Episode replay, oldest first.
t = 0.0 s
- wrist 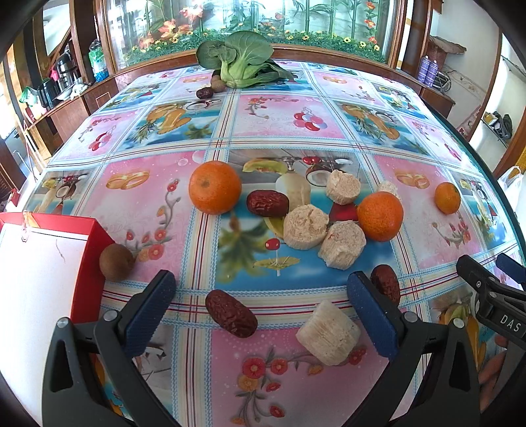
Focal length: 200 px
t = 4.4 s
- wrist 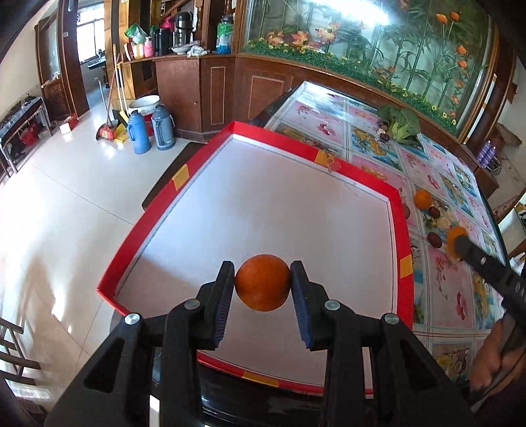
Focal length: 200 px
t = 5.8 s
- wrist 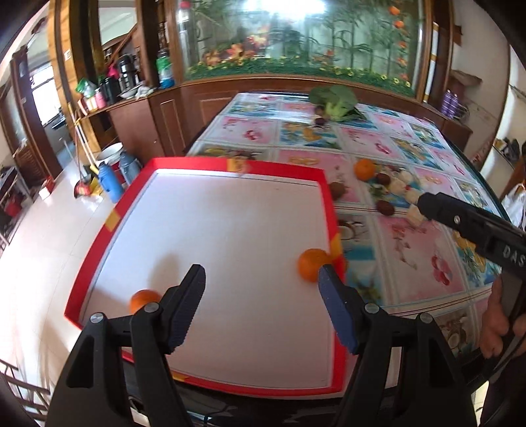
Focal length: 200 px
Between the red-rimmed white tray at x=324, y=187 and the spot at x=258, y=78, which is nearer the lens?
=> red-rimmed white tray at x=324, y=187
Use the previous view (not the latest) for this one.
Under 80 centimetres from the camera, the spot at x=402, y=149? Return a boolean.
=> True
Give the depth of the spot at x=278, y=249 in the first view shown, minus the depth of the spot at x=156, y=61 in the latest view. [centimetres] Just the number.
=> -80.2
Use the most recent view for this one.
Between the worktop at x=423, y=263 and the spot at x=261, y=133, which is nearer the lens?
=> worktop at x=423, y=263
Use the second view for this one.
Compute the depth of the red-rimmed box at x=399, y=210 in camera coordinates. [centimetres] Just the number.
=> 21.6
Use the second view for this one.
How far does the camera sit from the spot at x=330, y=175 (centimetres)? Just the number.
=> 25.8
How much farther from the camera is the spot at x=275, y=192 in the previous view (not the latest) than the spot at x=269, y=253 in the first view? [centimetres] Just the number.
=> 10.2
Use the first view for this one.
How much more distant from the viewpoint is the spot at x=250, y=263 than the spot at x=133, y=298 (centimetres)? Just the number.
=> 4.1
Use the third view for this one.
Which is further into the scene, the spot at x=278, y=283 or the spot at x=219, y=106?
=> spot at x=219, y=106
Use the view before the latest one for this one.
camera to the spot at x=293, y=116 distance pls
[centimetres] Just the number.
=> 35.2
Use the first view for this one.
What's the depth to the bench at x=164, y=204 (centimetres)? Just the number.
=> 13.7
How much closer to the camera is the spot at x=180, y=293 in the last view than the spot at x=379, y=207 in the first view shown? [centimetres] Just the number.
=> 2.1
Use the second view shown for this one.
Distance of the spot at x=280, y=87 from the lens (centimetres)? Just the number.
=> 110.3
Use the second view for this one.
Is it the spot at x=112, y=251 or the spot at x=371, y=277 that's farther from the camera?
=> spot at x=112, y=251
